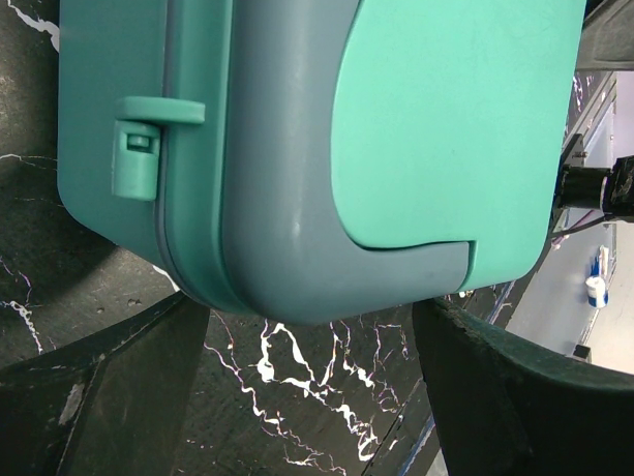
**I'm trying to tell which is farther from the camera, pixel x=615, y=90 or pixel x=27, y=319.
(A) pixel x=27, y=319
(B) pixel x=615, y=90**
B

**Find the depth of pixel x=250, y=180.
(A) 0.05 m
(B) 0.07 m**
B

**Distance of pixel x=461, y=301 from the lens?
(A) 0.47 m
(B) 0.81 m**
A

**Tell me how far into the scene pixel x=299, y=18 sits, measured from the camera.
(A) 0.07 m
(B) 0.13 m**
A

